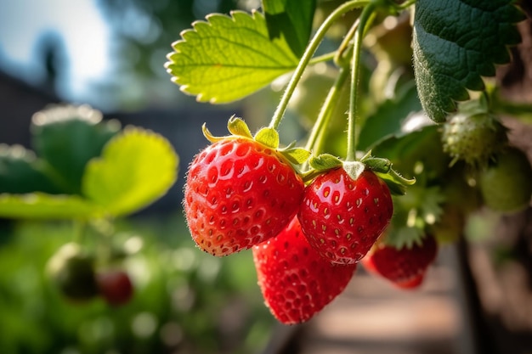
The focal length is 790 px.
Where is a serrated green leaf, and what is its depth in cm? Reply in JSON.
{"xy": [228, 57], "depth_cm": 25.5}
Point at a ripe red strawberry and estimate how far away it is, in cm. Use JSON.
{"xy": [239, 195], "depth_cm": 22.2}
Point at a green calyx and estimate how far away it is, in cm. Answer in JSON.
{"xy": [358, 170], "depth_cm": 21.3}
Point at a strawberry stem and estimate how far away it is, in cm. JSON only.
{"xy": [326, 114], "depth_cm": 24.2}
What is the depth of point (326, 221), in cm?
21.7
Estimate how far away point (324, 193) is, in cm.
21.8
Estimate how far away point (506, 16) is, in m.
0.200
